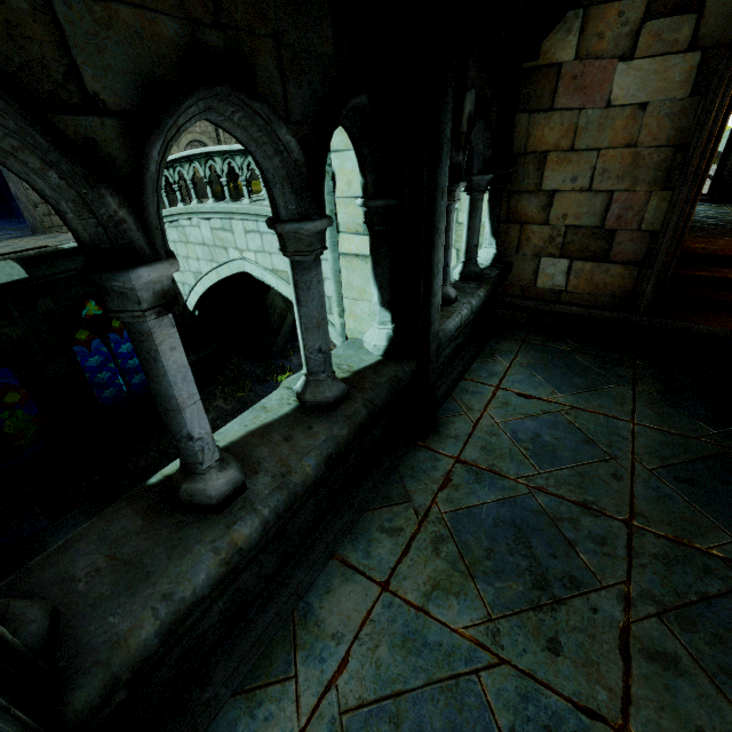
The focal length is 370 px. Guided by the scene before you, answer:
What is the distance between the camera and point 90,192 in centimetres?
117

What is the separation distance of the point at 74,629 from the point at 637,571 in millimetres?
3173

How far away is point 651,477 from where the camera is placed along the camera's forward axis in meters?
3.14

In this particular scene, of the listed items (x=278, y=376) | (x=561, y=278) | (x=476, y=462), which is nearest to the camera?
(x=476, y=462)

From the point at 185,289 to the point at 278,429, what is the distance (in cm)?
1080

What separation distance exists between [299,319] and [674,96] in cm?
495

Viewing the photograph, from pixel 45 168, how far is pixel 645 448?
4.48m

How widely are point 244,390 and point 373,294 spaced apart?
1160cm

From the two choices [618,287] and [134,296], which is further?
[618,287]

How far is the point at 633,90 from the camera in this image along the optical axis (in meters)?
4.18

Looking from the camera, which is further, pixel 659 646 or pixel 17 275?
pixel 17 275

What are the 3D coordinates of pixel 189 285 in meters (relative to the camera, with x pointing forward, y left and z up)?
(11.34, 5.47, 2.50)

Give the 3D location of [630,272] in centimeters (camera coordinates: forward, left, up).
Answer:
(495, -358, 126)

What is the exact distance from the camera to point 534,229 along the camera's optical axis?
5.34 m

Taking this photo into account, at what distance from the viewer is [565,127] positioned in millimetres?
4637

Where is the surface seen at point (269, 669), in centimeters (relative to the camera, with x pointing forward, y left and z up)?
(210, 55, -174)

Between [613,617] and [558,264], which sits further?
[558,264]

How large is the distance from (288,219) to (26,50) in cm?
112

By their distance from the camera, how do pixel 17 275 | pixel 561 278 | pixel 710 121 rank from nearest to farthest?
pixel 710 121 < pixel 561 278 < pixel 17 275

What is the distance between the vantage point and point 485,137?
13.1 ft

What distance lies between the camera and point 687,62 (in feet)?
12.7

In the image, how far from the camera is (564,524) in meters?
2.80

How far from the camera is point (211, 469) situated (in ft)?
6.06
